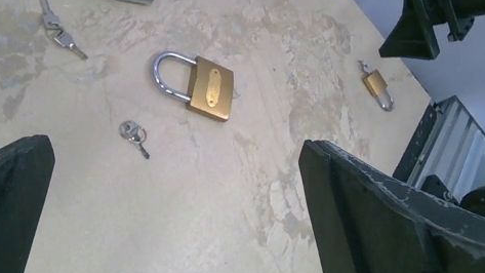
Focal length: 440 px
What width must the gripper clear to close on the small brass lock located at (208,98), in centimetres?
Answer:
5.7
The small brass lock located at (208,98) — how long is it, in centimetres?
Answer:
9.8
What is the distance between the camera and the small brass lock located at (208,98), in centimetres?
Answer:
50.1
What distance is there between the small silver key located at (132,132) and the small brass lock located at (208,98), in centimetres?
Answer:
9.8
